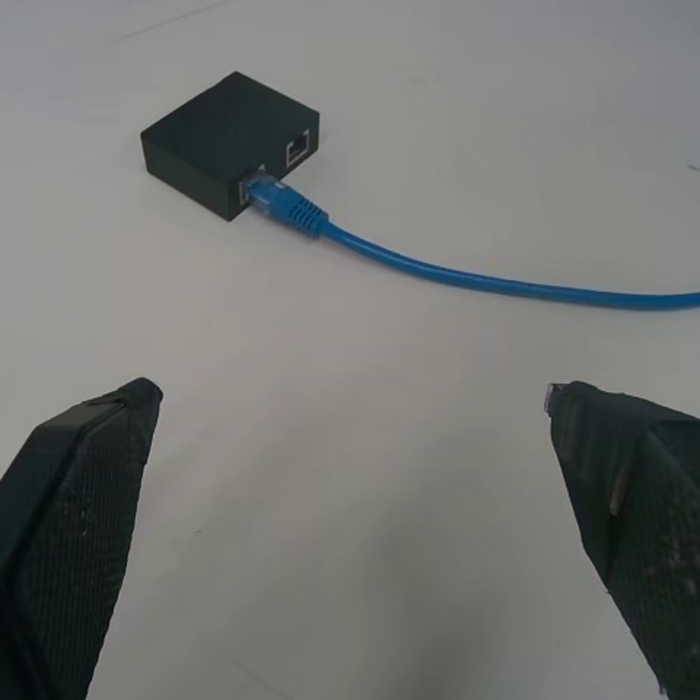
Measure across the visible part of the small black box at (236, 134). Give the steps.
Physical size ~ 5.6 cm
Edges: (173, 187), (283, 96)
Size in the image = sqrt((283 - 173)**2 + (187 - 96)**2) = 143 px
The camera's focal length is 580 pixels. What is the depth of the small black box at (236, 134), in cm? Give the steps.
Distance from the camera = focal length * physical size / size in the image = 580 * 5.6 / 143 = 22.7 cm
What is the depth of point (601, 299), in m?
0.191
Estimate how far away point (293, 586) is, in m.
0.131
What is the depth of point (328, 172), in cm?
22.5
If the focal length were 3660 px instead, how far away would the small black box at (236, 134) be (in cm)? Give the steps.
Distance from the camera = focal length * physical size / size in the image = 3660 * 5.6 / 143 = 143.3 cm
